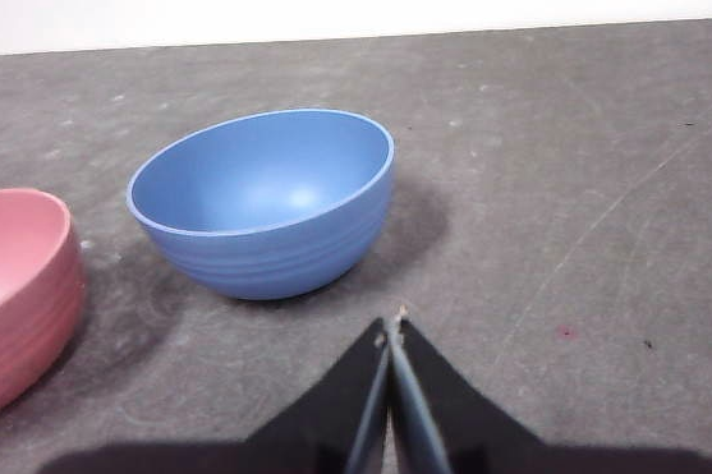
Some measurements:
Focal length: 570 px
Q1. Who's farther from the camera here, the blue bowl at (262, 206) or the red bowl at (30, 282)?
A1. The blue bowl, I'd say.

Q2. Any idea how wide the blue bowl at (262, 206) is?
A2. 0.128 m, roughly.

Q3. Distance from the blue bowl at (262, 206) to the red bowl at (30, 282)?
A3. ~0.156 m

